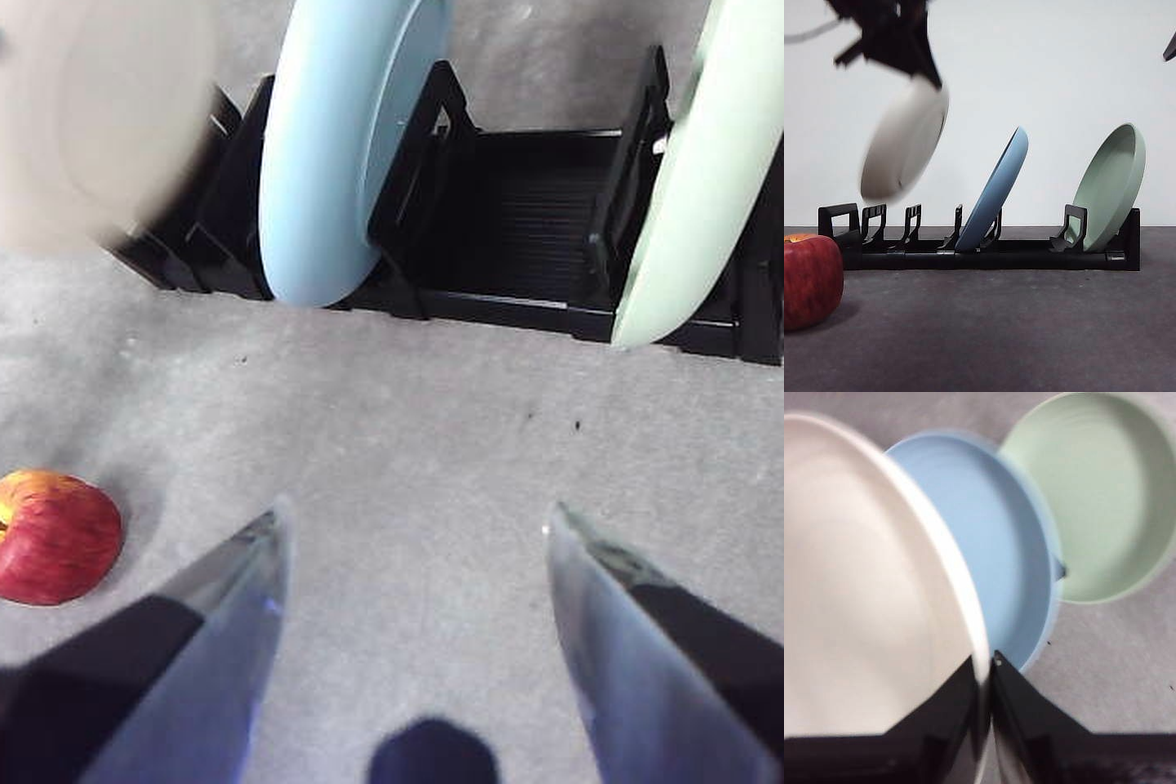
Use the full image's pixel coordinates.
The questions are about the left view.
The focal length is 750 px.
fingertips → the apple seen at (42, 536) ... 324 mm
